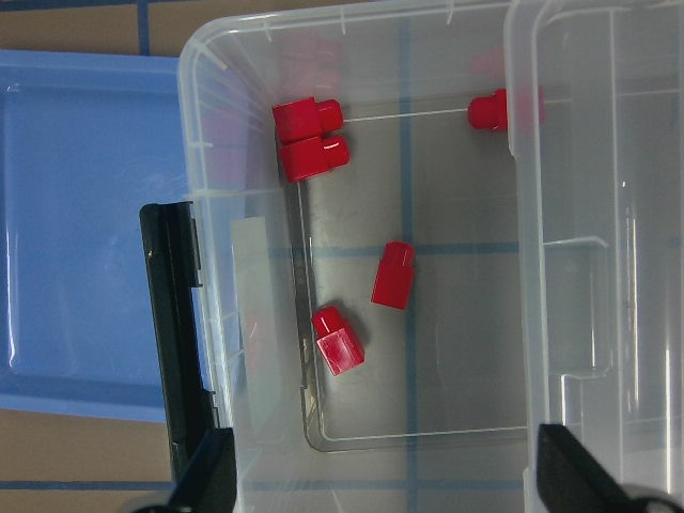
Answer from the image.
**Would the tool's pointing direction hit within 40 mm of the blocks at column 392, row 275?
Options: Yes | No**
Yes

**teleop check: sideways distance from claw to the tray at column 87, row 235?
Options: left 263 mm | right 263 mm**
left 263 mm

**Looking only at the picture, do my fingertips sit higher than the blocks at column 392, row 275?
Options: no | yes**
no

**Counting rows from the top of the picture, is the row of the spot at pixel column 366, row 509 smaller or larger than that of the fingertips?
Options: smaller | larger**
larger

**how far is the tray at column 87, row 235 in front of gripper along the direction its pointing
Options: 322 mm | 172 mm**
322 mm

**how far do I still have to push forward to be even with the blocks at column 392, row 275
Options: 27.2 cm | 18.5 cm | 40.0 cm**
27.2 cm

